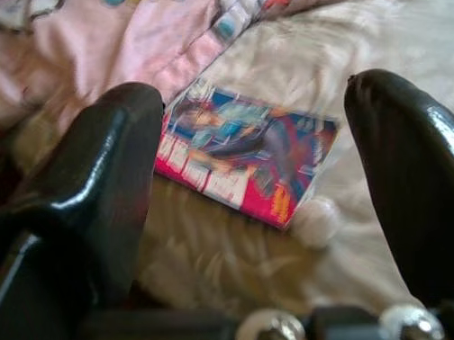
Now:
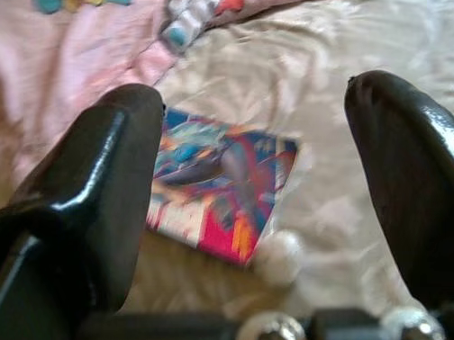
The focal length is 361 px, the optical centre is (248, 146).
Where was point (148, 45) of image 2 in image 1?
[200, 34]
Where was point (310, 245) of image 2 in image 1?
[345, 214]
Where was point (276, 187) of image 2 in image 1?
[316, 161]
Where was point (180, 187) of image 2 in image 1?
[225, 157]
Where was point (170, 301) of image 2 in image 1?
[211, 259]
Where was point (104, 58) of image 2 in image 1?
[161, 44]
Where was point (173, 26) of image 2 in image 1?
[223, 18]
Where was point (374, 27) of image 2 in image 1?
[418, 22]
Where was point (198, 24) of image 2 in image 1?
[247, 17]
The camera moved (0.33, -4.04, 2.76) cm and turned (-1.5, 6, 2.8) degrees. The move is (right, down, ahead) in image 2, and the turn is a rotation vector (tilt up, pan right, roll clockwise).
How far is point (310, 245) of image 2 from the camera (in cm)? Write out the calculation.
Same point in image 1: (345, 214)
Lens distortion: small
With the camera's turn undone = (345, 214) rotated by (1.5, -6, -2.8) degrees = (308, 199)
Disparity in y = 199 - 245 = -46 px
Pixels from centre = 199 - 146 = 53 px
Depth = (focal length * move down - pixels from centre * move ahead) / disparity = (361 * (-4.04) - 53 * 2.76) / (-46) = (-1458.44 - 146.28) / (-46) = -1604.72 / (-46) = 34.9 cm
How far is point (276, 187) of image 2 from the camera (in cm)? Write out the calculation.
Same point in image 1: (316, 161)
Lens distortion: small
With the camera's turn undone = (316, 161) rotated by (1.5, -6, -2.8) degrees = (278, 149)
Disparity in y = 149 - 187 = -38 px
Pixels from centre = 149 - 146 = 3 px
Depth = (focal length * move down - pixels from centre * move ahead) / disparity = (361 * (-4.04) - 3 * 2.76) / (-38) = (-1458.44 - 8.28) / (-38) = -1466.72 / (-38) = 38.6 cm
